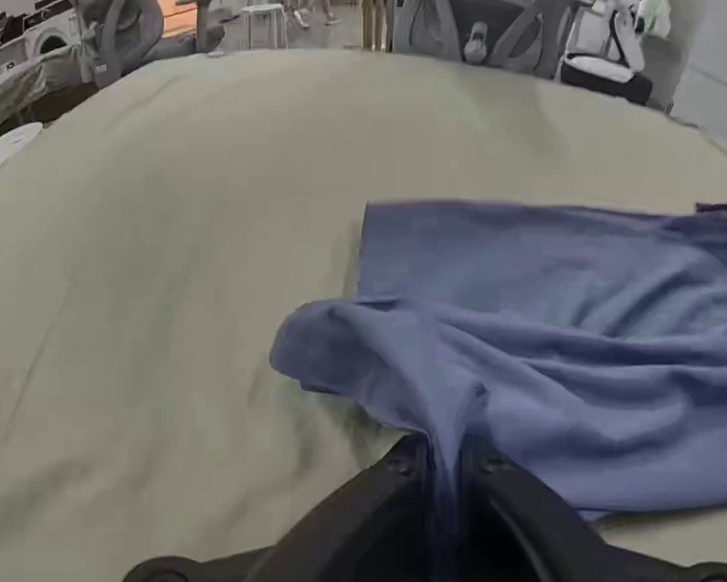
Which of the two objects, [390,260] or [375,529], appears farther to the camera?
[390,260]

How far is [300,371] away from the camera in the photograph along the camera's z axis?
0.621 ft

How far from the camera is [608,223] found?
30.4cm

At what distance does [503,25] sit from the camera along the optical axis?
72.3cm

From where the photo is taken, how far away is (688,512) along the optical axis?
13.0 cm

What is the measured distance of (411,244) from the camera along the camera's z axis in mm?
284

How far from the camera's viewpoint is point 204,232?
0.31 m

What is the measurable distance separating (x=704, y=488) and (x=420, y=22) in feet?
3.54

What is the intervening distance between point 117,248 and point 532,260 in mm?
353

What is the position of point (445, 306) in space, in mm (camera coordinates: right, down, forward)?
(49, 9, 223)

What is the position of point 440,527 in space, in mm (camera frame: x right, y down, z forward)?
(17, 62, 84)

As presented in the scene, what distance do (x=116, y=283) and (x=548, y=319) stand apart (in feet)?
1.07

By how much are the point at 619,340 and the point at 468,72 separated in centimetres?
75.4

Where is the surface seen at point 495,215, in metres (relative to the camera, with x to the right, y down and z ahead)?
(0.113, -0.066, 0.305)

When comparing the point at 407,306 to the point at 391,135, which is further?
the point at 391,135

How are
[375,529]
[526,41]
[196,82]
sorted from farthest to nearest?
[526,41], [196,82], [375,529]

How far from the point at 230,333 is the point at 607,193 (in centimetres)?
43.2

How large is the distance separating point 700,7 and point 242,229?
11.350 ft

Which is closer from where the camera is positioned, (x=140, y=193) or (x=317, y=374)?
(x=317, y=374)

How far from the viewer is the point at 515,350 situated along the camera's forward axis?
0.20 meters

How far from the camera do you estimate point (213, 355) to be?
0.748 ft

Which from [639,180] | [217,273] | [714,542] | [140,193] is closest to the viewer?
[714,542]

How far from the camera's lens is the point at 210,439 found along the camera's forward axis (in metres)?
0.19
